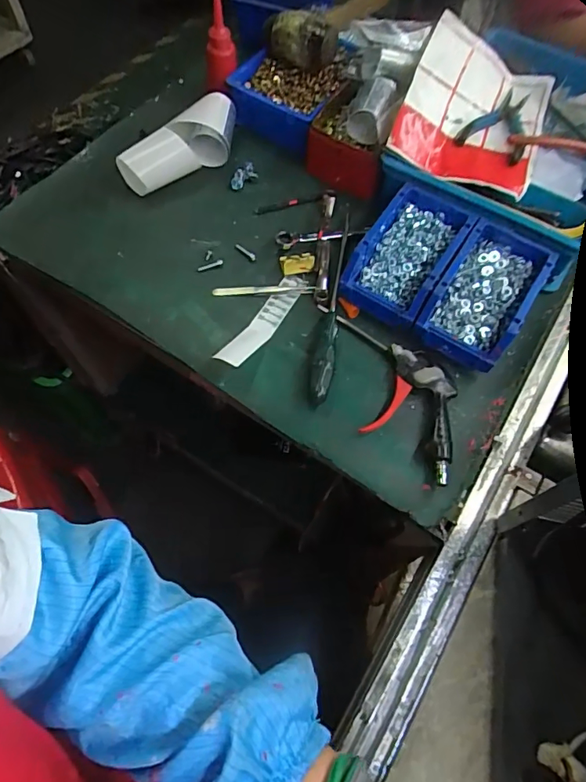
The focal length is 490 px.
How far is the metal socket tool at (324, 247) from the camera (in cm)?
65.2
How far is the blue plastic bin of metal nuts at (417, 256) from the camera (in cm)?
61.1
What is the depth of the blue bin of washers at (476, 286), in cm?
59.0
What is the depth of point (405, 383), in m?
0.548
